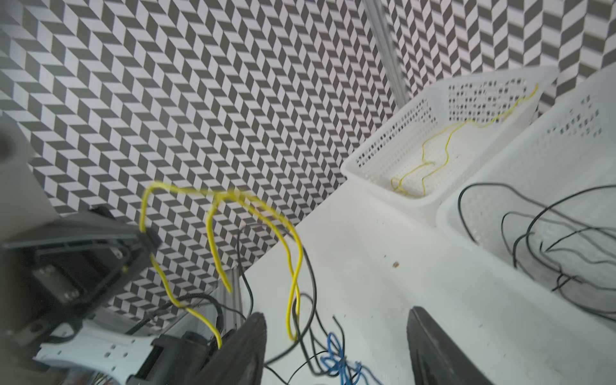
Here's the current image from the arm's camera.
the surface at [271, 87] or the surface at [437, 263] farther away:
The surface at [271, 87].
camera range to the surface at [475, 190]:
11.3 in.
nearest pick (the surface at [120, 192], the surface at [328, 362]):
The surface at [328, 362].
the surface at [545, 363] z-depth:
8.7 in.
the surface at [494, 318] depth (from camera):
10.6 in.
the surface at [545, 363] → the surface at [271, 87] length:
25.8 in.
